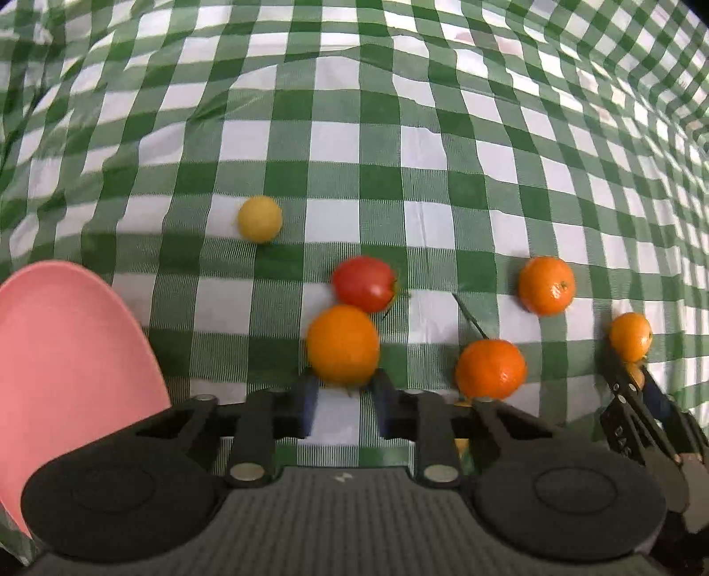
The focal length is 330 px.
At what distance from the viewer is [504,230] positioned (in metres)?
0.206

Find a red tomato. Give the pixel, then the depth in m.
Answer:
[364,284], 0.169 m

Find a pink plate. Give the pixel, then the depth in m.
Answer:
(67, 355), 0.150 m

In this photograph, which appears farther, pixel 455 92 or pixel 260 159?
pixel 455 92

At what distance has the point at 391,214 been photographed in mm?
202

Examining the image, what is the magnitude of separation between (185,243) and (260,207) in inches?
2.12

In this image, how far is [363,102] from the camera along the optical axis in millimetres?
211

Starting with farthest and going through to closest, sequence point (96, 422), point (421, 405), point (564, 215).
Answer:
point (564, 215)
point (96, 422)
point (421, 405)

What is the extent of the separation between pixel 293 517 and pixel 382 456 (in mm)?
135

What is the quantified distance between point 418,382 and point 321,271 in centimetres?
8.5

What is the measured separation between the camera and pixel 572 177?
22.5 centimetres

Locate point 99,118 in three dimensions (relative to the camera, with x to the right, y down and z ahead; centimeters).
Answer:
(-20.7, -15.0, 18.7)

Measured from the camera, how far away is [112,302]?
0.147 meters

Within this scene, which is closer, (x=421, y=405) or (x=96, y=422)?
(x=421, y=405)

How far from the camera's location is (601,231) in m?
0.219

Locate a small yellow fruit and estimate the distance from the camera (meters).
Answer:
(259, 218), 0.179 meters

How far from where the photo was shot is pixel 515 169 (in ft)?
0.714

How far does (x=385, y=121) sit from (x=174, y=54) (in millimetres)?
204

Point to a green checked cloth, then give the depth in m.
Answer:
[355,146], 0.209 m

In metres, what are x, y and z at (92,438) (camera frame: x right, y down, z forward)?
(-0.156, 0.088, 0.144)

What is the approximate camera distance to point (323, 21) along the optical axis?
0.230m

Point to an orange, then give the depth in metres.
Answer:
(342, 344), 0.142 metres
